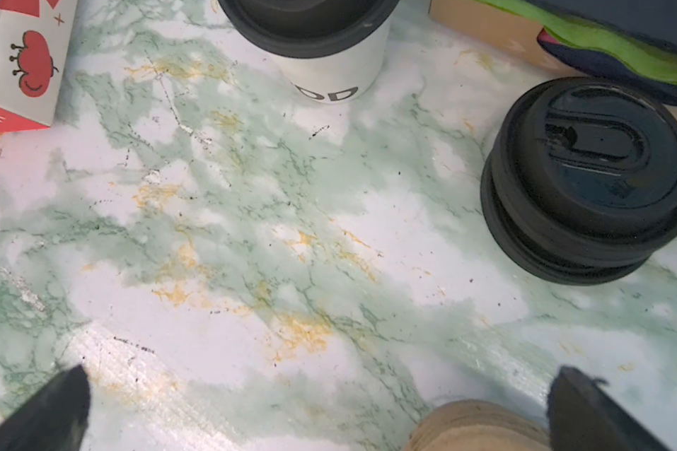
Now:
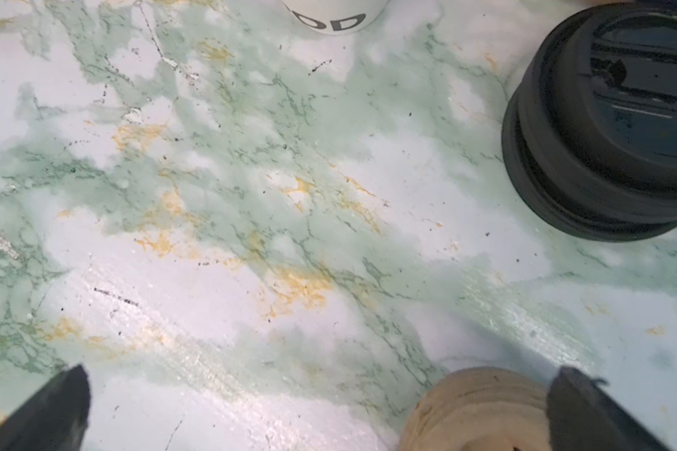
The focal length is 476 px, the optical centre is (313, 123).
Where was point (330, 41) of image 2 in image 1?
[328, 109]
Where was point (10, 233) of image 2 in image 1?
[38, 286]
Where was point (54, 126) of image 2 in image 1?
[81, 187]
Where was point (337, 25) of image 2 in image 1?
[333, 96]
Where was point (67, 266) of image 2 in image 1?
[89, 316]
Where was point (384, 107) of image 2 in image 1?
[376, 167]
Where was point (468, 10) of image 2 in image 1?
[447, 82]
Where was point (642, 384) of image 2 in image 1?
hidden
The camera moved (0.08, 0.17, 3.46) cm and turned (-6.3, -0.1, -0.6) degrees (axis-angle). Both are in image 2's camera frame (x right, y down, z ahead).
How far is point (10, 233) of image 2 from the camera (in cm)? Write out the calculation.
Same point in image 1: (38, 286)
Lens distortion: small, but non-square pixels can throw off triangulation
Estimated depth ≈ 27.6 cm
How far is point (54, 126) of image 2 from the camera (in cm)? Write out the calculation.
Same point in image 1: (81, 187)
Lens distortion: small
Without the rotation = (81, 187) rotated by (6.3, 0.1, 0.6) degrees = (84, 132)
Parallax in x = 84 − 54 = 30 px
Pixels from centre = 84 − 313 = -229 px
Depth = (focal length × move right − pixels from centre × move ahead) / parallax = (476 × 0.08 − (-229) × 3.46) / 30 = (38.08 − (-792.34)) / 30 = 830.42 / 30 = 27.7 cm
